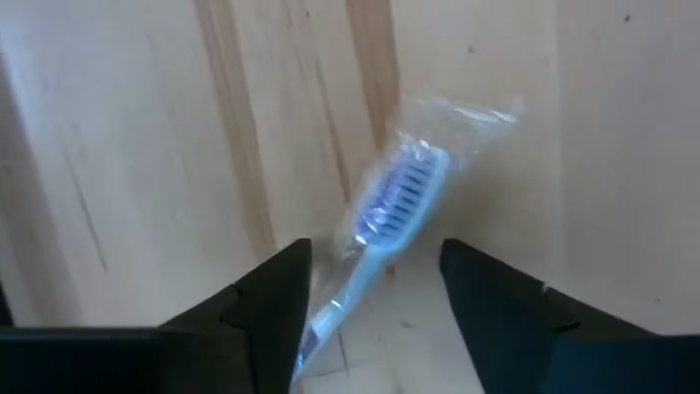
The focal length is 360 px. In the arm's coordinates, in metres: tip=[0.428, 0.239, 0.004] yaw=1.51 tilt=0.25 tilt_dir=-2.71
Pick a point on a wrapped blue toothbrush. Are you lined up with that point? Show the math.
Wrapped blue toothbrush: at (385, 234)
Going straight down, the gripper lands at: (385, 261)
Offset right in the image ≈ 0.000 m
Offset up in the image ≈ 0.014 m
Image right, in the arm's axes = (cos(yaw), sin(yaw)) = (cos(1.51), sin(1.51)) = (0.061, 0.998)
Image up, in the arm's axes = (-sin(yaw), cos(yaw)) = (-0.998, 0.061)
Move = offset right · image right + offset up · image up = 0.000 · (0.061, 0.998) + 0.014 · (-0.998, 0.061) = (-0.014, 0.001) m
Target = tip + move = (0.428, 0.239) + (-0.014, 0.001) = (0.414, 0.240) m
Length of the move = √((-0.014)² + 0.001²) = 0.014 m
Lined up (within 0.02 m)? 0.014 < 0.02, so yes
